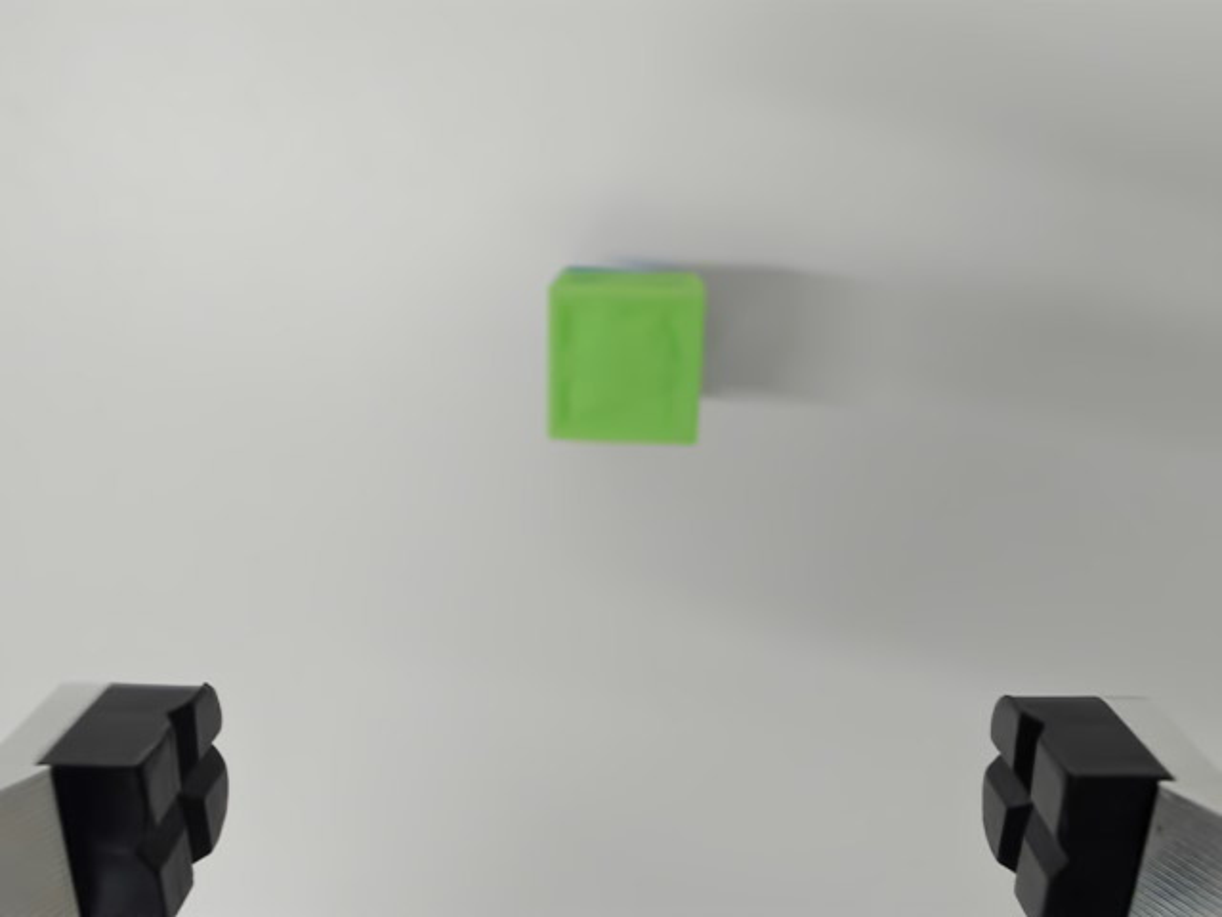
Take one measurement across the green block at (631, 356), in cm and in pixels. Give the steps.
True span ≈ 5.2 cm
Opposite edges: (550, 356), (701, 356)
Apparent span = 701 − 550 = 151 px
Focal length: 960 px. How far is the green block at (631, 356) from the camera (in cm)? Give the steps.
Distance from the camera = focal length × true span ÷ apparent span = 960 × 5.2 ÷ 151 = 33.1 cm
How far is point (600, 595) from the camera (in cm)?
47.6
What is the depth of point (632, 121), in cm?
41.4
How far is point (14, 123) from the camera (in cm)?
41.8
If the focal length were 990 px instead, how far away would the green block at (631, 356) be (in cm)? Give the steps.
Distance from the camera = focal length × true span ÷ apparent span = 990 × 5.2 ÷ 151 = 34.1 cm
